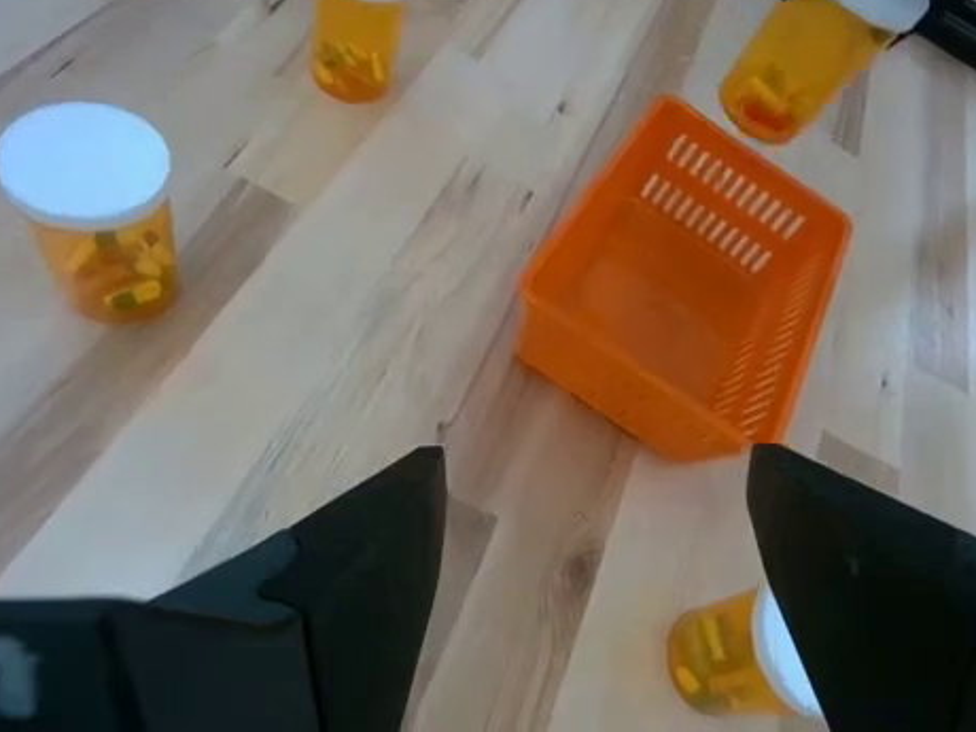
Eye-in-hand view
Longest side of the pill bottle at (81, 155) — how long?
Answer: 7.4 cm
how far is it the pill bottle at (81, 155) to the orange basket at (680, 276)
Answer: 25.8 cm
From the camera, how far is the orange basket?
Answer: 35.4 cm
